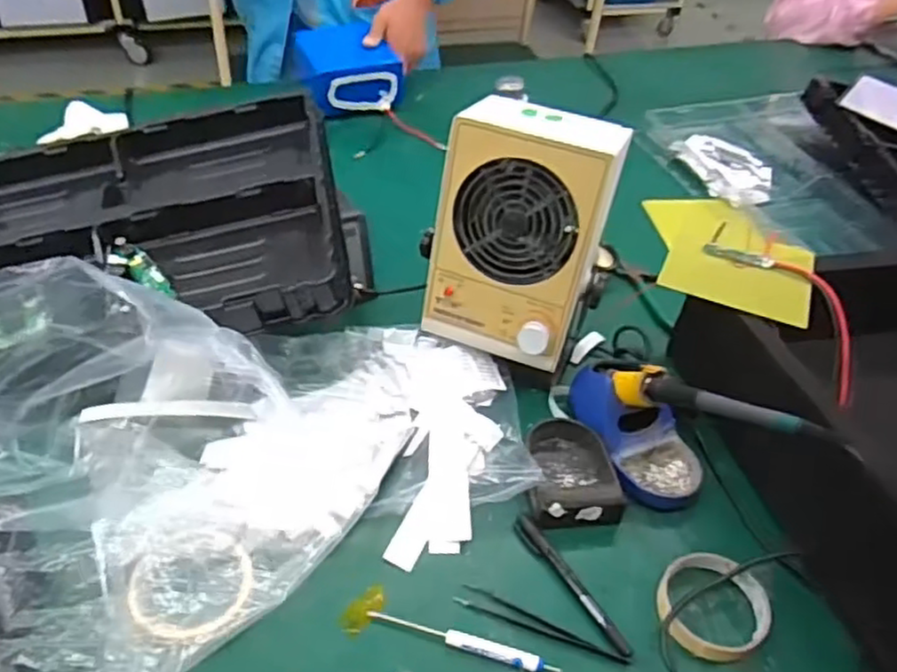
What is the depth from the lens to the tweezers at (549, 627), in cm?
54.0
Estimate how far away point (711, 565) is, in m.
0.54
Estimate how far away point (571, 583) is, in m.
0.56
